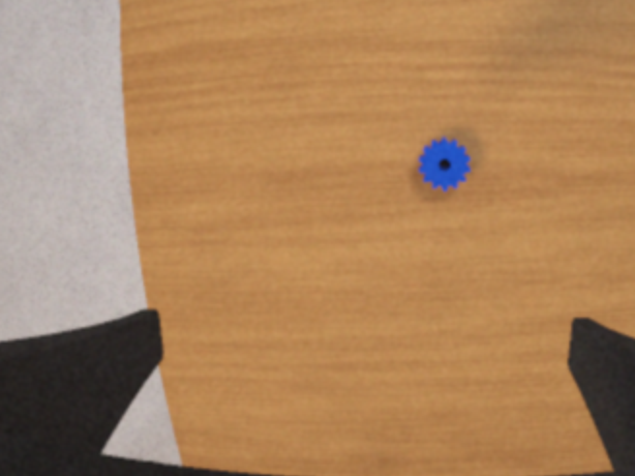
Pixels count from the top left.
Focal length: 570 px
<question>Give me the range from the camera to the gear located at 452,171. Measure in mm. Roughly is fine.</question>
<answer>310 millimeters</answer>
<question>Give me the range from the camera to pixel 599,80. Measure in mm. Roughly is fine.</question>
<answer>299 millimeters</answer>
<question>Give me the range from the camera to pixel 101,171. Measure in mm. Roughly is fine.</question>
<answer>382 millimeters</answer>
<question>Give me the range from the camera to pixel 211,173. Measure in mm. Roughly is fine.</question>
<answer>362 millimeters</answer>
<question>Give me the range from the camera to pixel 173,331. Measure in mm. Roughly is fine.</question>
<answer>395 millimeters</answer>
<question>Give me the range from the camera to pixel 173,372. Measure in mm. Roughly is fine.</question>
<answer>404 millimeters</answer>
